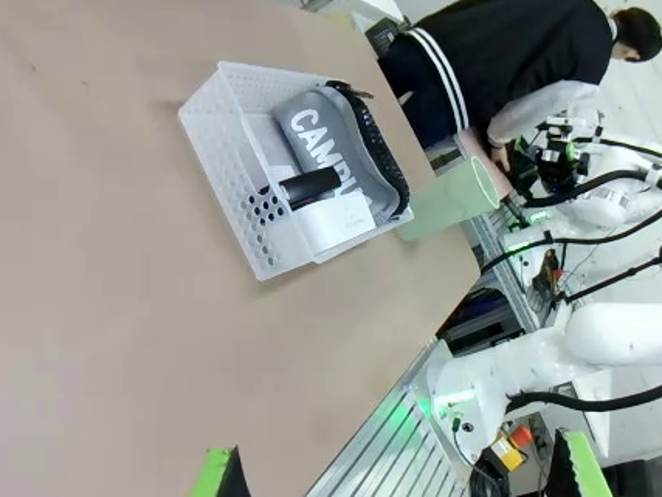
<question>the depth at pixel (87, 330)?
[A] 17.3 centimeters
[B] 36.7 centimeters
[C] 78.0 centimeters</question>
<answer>B</answer>
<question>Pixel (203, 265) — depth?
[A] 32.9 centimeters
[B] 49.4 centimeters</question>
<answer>B</answer>
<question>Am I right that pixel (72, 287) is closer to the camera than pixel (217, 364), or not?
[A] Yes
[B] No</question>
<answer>A</answer>
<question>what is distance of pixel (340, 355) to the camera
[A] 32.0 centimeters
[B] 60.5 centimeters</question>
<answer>B</answer>
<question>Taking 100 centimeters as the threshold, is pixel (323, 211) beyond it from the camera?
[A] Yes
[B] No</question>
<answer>B</answer>
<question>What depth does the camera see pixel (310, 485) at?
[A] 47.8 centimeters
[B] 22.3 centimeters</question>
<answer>A</answer>
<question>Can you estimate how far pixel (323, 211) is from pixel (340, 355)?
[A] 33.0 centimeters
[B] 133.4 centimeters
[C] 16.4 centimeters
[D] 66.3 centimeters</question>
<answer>C</answer>
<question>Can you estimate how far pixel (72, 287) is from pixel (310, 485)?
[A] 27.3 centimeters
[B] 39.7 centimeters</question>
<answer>A</answer>
